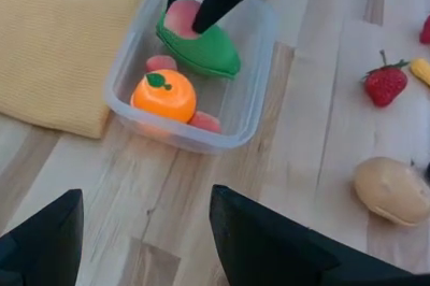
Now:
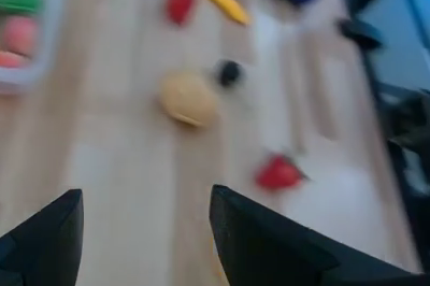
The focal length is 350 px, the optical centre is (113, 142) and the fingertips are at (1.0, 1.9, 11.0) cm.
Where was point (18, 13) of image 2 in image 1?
[219, 79]
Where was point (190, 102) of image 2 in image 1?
[400, 200]
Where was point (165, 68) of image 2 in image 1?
[362, 152]
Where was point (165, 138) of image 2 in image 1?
[357, 230]
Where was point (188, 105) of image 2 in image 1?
[397, 202]
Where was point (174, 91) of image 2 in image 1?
[376, 181]
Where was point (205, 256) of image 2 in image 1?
out of view
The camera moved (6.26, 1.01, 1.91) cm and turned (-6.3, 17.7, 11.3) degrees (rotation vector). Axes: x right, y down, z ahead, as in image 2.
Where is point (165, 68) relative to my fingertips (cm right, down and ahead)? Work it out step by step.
Match in image 1: (362, 152)
Lens distortion: small
With the camera's turn undone = (362, 152) rotated by (6.3, -17.7, -11.3) degrees = (221, 82)
Shift in x = 221 - 165 = 56 px
Pixels from centre = 221 - 113 = 108 px
Depth = (focal length * move right - pixels from centre * move ahead) / shift = (350 * 6.26 - 108 * 1.91) / 56 = (2191 - 206.28) / 56 = 1984.72 / 56 = 35.4 cm
Right of the camera = (x - centre x) * depth / focal length = (165 - 113) * 35.4 / 350 = 5.3 cm
Down from the camera = (y - centre y) * depth / focal length = (68 - 142) * 35.4 / 350 = -7.5 cm
From the fingertips = (right, down, depth) - fingertips = (5.3, -7.5, 35.4) - (1.0, 1.9, 11.0) = (4.3, -9.4, 24.4) cm
If I closed now, would that point be between the fingertips? no
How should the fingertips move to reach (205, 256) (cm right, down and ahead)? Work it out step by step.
Match in image 1: out of view, so can't triangulate
Depth by eye ~ 27.1 cm
Right of the camera = (x - centre x) * depth / focal length = (205 - 113) * 27.1 / 350 = 7.1 cm
Down from the camera = (y - centre y) * depth / focal length = (256 - 142) * 27.1 / 350 = 8.8 cm
From the fingertips = (right, down, depth) - fingertips = (7.1, 8.8, 27.1) - (1.0, 1.9, 11.0) = (6.1, 6.9, 16.1) cm
If I closed now, would that point be between the fingertips? no
